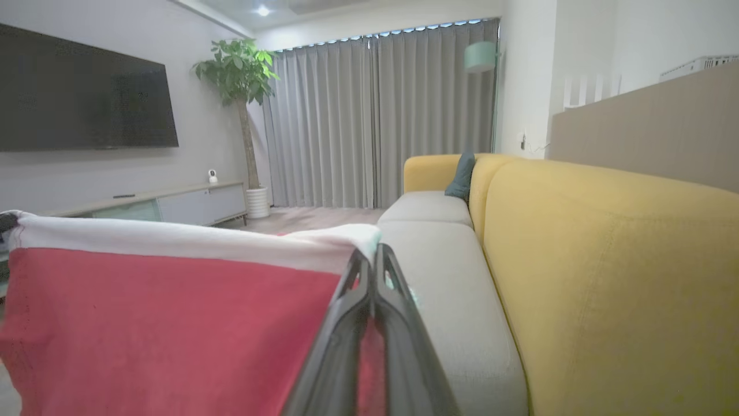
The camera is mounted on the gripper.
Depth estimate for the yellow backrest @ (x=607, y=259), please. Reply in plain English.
From the lens, the yellow backrest @ (x=607, y=259) is about 38 cm away.
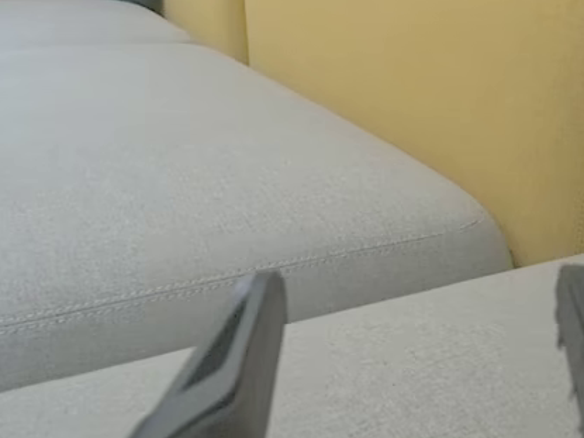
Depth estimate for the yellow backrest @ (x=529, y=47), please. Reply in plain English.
From the lens, the yellow backrest @ (x=529, y=47) is about 66 cm away.
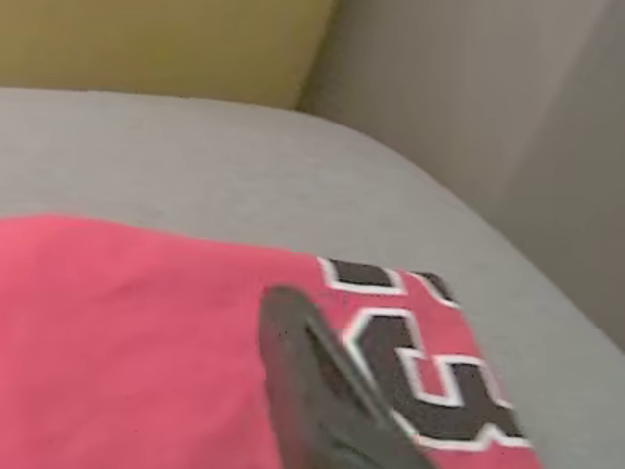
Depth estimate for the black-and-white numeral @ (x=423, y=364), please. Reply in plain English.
From the lens, the black-and-white numeral @ (x=423, y=364) is about 24 cm away.
